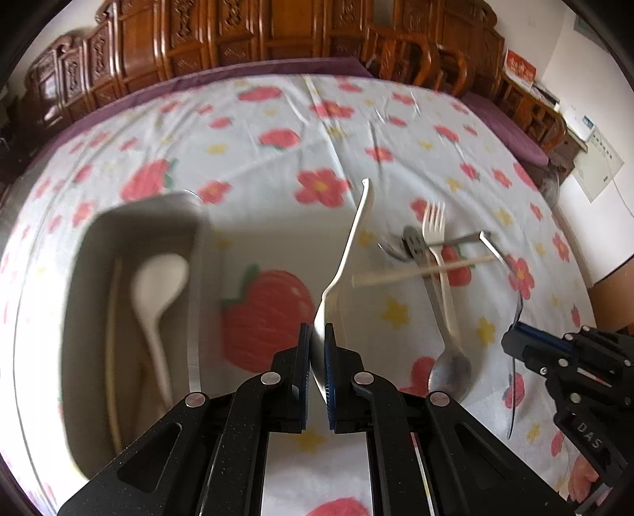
Please report how much more distance separates the camera from pixel (x=152, y=146) than from pixel (x=338, y=467). [millimeters] Return JSON.
=> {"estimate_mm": 135}
Compare the depth of pixel (x=195, y=344) and pixel (x=165, y=106). Which is farther? Return JSON.
=> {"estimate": "pixel (x=165, y=106)"}
distance pixel (x=254, y=461) and pixel (x=482, y=406)
[millimeters] Return JSON.
=> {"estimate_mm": 195}
From where the camera sits, does pixel (x=352, y=179) lie nearer than pixel (x=482, y=406)? Return JSON.
=> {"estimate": false}
please estimate depth for pixel (x=254, y=461)
[millimeters] Return JSON.
=> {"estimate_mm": 45}
